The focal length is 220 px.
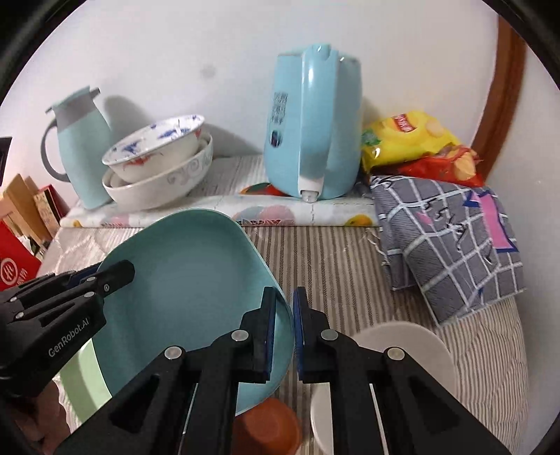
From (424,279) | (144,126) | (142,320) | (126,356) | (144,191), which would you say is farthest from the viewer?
(144,126)

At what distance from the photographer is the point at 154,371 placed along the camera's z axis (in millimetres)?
51

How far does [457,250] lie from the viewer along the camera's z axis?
205 millimetres

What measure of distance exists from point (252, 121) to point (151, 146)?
20.0 centimetres

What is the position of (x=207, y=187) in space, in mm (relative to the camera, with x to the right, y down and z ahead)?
(-127, -84, 331)

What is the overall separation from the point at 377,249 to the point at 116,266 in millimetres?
270

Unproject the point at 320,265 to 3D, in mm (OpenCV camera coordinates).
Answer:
(41, 30, 242)

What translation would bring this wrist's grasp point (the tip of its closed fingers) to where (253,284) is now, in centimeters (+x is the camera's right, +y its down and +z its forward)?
(-2.1, -0.7, 1.0)

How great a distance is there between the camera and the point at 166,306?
14.3cm

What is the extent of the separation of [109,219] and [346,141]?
1.229ft

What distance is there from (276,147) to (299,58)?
120 millimetres

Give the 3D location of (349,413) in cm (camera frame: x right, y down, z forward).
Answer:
(1.7, 4.5, 4.0)

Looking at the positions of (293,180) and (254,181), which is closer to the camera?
(293,180)

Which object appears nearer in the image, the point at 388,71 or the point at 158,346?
the point at 158,346

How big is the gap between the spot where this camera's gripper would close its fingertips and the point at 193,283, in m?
0.072

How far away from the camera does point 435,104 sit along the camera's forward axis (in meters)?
0.294

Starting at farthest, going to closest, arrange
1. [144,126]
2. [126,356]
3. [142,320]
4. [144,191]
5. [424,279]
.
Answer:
[144,126] > [144,191] > [424,279] > [142,320] > [126,356]

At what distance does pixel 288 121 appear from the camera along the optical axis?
227 mm

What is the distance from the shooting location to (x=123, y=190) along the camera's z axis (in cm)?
21.8

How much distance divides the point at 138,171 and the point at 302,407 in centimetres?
32.5

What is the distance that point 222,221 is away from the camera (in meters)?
0.149

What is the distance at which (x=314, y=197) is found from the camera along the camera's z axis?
0.875ft

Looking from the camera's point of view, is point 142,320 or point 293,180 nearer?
point 142,320

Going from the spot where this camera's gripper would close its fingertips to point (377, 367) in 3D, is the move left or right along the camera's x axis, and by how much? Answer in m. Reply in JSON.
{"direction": "right", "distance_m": 0.032}

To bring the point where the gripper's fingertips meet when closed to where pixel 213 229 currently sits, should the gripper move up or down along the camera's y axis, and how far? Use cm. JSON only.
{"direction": "up", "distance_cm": 4.3}

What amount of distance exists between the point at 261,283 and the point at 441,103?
0.483 meters

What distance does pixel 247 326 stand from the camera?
83 millimetres
